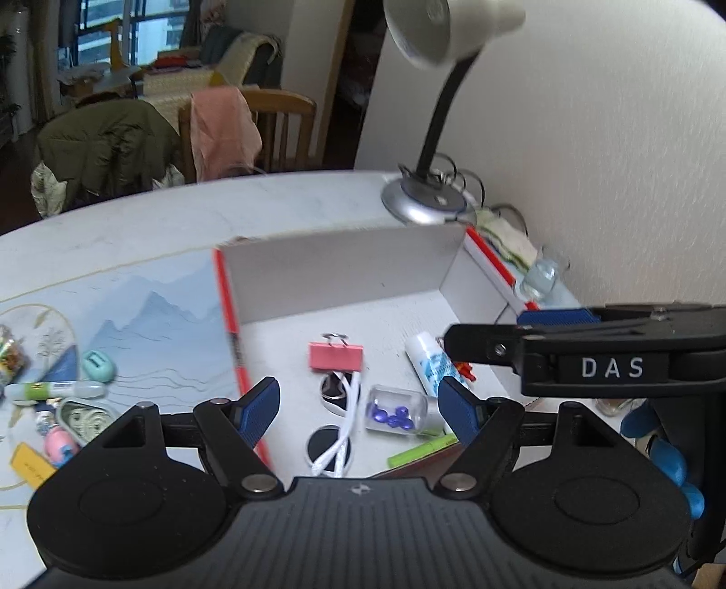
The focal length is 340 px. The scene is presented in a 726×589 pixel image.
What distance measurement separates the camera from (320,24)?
56.74 inches

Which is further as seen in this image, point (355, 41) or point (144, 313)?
point (355, 41)

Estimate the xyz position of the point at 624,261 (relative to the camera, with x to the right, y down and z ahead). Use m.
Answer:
(0.475, -0.073, 0.470)

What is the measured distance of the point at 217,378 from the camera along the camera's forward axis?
0.998 feet

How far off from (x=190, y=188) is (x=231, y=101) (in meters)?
0.556

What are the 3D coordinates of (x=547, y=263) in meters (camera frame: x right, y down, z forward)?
(0.278, -0.058, 0.445)

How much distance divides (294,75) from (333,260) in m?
1.865

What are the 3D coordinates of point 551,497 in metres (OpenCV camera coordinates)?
(0.037, 0.037, 0.049)

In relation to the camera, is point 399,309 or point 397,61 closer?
point 399,309

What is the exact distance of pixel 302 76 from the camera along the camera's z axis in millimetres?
1666

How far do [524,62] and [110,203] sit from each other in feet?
2.738

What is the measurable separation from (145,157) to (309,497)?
3.920ft

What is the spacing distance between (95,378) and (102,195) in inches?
41.85

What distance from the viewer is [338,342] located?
358mm

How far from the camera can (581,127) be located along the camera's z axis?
1.537 ft

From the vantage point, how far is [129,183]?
0.940 meters

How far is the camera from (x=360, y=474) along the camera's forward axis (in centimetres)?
27.0

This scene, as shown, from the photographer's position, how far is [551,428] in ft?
0.274

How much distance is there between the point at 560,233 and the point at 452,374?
44.9 cm

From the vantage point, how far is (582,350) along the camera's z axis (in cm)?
9.5

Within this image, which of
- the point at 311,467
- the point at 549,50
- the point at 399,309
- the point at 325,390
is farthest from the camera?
the point at 549,50

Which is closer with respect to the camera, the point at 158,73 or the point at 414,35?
the point at 414,35

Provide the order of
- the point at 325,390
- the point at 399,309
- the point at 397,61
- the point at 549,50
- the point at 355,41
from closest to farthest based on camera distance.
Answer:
the point at 325,390, the point at 399,309, the point at 549,50, the point at 397,61, the point at 355,41
